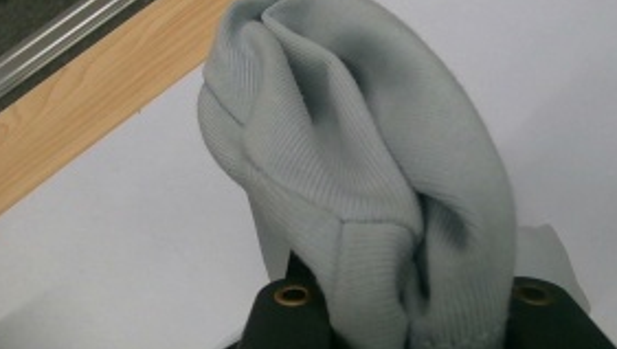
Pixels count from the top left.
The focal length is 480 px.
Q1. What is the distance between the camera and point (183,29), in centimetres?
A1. 44.3 cm from the camera.

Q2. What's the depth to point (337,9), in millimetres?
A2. Its depth is about 84 mm.

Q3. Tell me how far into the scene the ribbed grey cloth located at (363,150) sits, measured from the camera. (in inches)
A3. Estimated at 3.0 in.

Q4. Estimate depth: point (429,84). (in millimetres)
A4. 76 mm from the camera.

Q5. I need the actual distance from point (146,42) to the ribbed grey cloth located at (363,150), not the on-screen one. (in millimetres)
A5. It comes to 415 mm.

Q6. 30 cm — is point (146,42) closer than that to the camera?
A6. no

